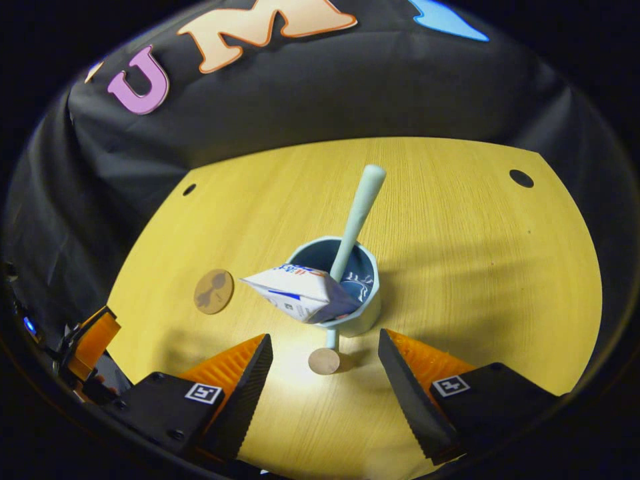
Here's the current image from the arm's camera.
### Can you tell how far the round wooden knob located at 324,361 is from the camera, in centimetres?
I'd estimate 12.1 centimetres.

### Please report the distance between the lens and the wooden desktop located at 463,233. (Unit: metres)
Close to 0.233 metres.

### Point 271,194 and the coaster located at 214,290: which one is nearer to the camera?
Should be the coaster located at 214,290.

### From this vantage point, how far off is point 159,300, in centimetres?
Depth: 31.4 centimetres.

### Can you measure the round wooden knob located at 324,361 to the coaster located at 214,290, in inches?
I'd say 9.5 inches.

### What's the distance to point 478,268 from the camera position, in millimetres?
Depth: 199 millimetres.

